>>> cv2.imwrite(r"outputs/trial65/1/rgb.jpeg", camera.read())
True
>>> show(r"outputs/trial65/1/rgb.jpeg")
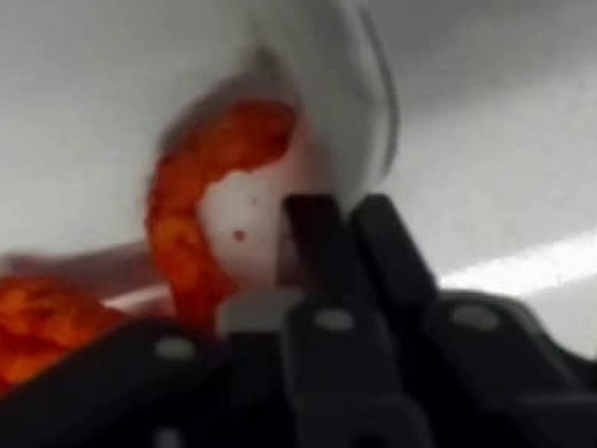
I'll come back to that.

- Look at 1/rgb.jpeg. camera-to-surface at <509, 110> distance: 18.1 cm
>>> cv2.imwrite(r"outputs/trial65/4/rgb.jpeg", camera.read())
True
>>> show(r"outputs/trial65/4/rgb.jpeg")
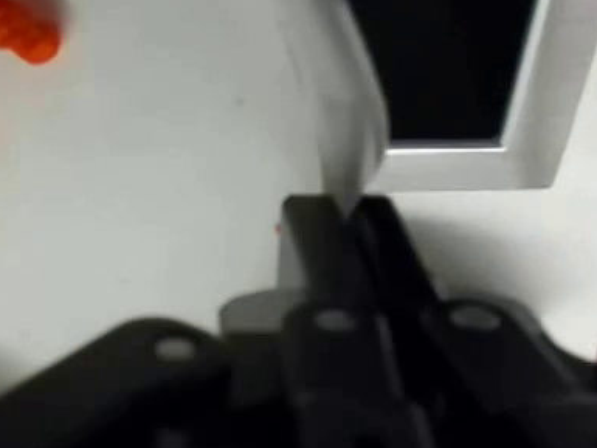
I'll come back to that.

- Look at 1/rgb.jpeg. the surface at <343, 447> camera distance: 10.0 cm
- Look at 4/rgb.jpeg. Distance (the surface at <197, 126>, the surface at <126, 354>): 6.4 cm
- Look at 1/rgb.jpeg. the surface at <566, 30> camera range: 17.6 cm
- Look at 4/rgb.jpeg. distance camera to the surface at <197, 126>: 17.6 cm
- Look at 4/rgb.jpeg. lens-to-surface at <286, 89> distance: 17.0 cm
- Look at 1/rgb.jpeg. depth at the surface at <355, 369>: 12.0 cm
